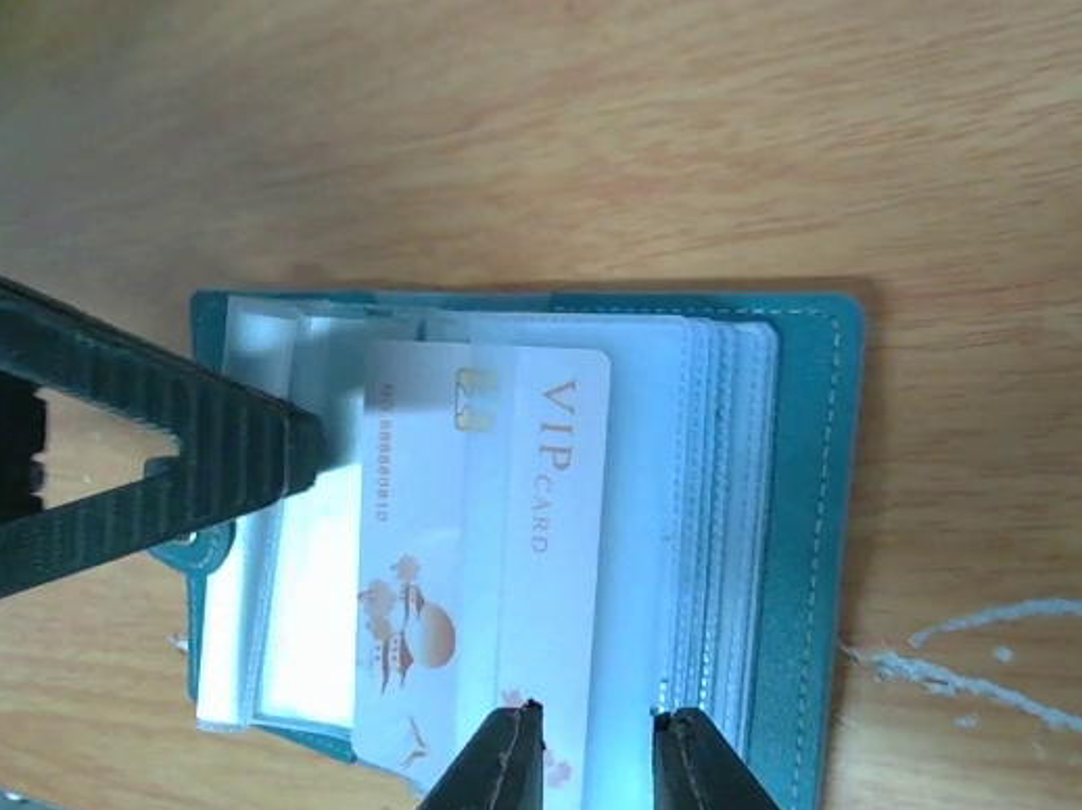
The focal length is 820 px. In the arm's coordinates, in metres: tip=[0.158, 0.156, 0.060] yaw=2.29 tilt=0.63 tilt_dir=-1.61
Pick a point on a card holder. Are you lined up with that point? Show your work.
Card holder: at (794, 418)
Spot straight below the gripper: (727, 657)
Gap right in the picture ≈ 0.011 m
Gap up in the picture ≈ 0.040 m
Picture right, in the arm's axes = (cos(yaw), sin(yaw)) = (cos(2.29), sin(2.29)) = (-0.659, 0.752)
Picture up, in the arm's axes = (-sin(yaw), cos(yaw)) = (-0.752, -0.659)
Move = gap right × picture right + gap up × picture up = 0.011 × (-0.659, 0.752) + 0.040 × (-0.752, -0.659) = (-0.037, -0.018) m
Goal = tip + move = (0.158, 0.156) + (-0.037, -0.018) = (0.121, 0.138) m
Length of the move = √((-0.037)² + (-0.018)²) = 0.041 m
Lined up (within 0.02 m)? 0.041 ≥ 0.02, so no
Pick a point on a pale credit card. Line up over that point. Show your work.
Pale credit card: at (483, 435)
Spot straight below the gripper: (727, 657)
Gap right in the picture ≈ -0.045 m
Gap up in the picture ≈ 0.037 m
Picture right, in the arm's axes = (cos(yaw), sin(yaw)) = (cos(2.29), sin(2.29)) = (-0.659, 0.752)
Picture up, in the arm's axes = (-sin(yaw), cos(yaw)) = (-0.752, -0.659)
Move = gap right × picture right + gap up × picture up = -0.045 × (-0.659, 0.752) + 0.037 × (-0.752, -0.659) = (0.002, -0.058) m
Goal = tip + move = (0.158, 0.156) + (0.002, -0.058) = (0.160, 0.098) m
Length of the move = √(0.002² + (-0.058)²) = 0.058 m
Lined up before moving (within 0.02 m)? 0.058 ≥ 0.02, so no
